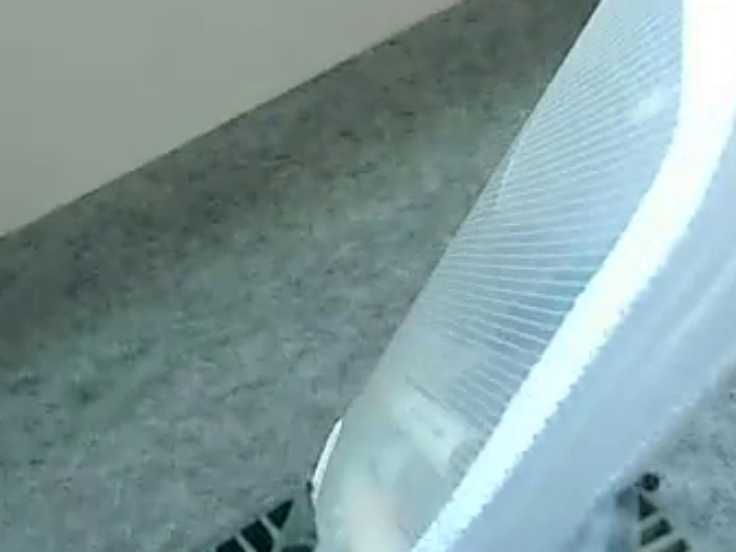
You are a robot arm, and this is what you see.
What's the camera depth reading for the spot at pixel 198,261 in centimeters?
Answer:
44.8
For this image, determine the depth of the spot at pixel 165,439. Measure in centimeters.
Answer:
36.1
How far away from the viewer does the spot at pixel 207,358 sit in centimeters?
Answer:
39.4
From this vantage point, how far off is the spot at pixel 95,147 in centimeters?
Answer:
49.6
